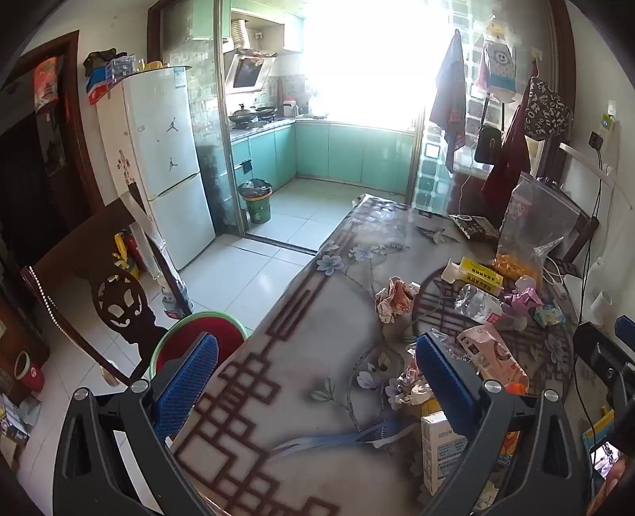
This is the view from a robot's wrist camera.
For the point at column 285, row 447 versus the point at column 348, row 391, closer to the camera is the point at column 285, row 447.
The point at column 326, row 419 lies at roughly 0.294 metres from the camera.
Looking through the camera, the point at column 408, row 191 is about 1.229 metres away.
The point at column 328, row 469 and the point at column 405, row 232 differ in depth, and the closer of them is the point at column 328, row 469.
Looking through the camera, the point at column 339, row 287 is about 0.490 metres away.
